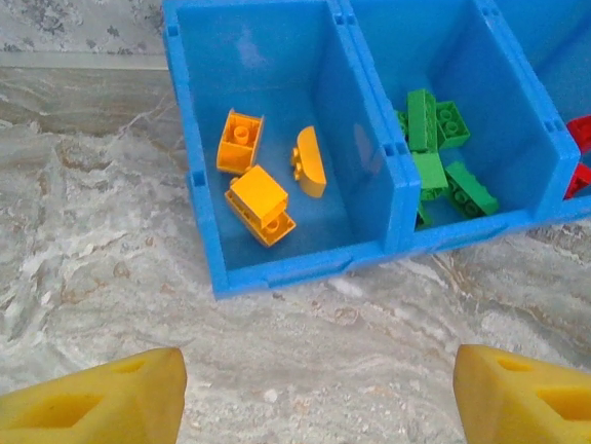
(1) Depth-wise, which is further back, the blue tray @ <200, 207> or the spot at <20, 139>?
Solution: The spot at <20, 139>
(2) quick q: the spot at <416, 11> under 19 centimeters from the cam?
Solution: Nope
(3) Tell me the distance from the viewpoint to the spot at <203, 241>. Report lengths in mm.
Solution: ~274 millimeters
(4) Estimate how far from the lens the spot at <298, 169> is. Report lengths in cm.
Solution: ~38.1 centimeters
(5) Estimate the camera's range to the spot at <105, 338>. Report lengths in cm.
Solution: ~33.5 centimeters
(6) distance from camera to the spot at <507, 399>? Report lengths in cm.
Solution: ~6.7 centimeters
